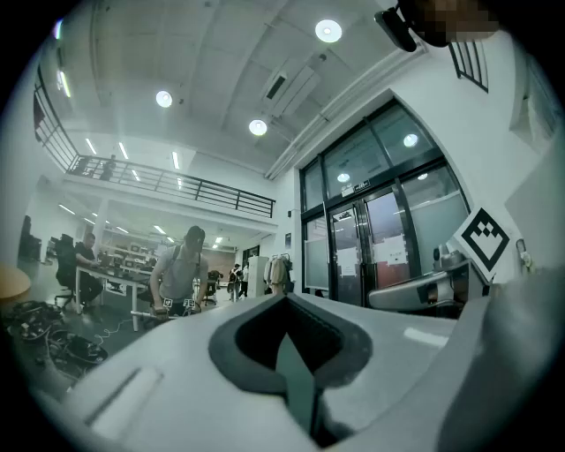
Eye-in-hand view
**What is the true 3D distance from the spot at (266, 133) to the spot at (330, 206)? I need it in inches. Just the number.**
135.1

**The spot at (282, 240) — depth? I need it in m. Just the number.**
3.937

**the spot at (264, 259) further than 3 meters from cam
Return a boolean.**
true

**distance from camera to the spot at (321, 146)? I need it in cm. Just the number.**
336.5

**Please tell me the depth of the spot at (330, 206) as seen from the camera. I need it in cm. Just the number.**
290.3

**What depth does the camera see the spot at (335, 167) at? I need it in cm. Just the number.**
317.4

